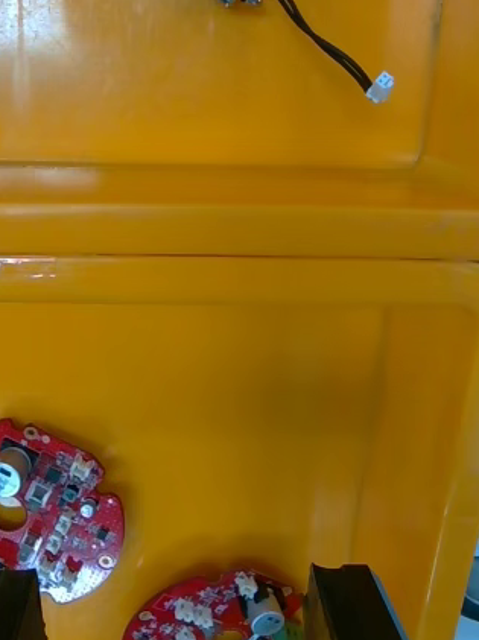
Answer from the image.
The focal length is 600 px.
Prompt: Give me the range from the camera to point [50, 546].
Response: 26 cm

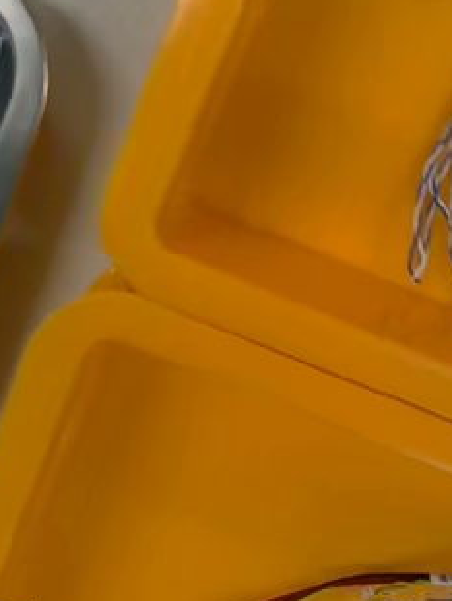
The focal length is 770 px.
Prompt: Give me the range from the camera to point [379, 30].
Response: 26 cm

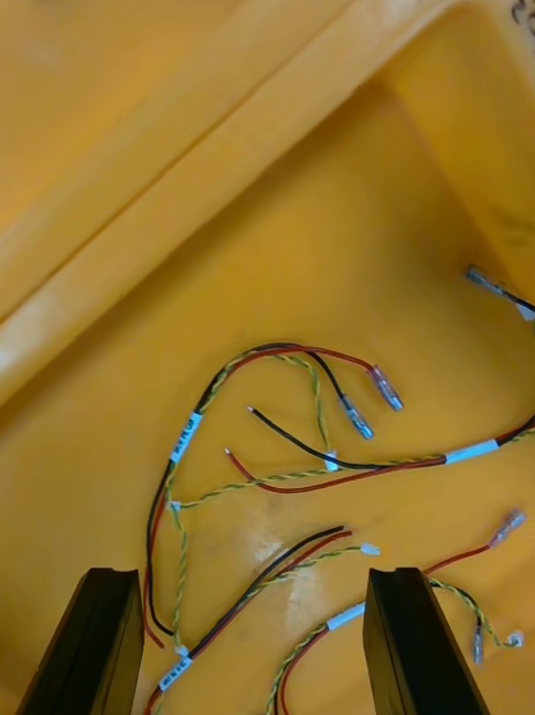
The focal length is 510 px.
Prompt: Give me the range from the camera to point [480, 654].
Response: 27 cm

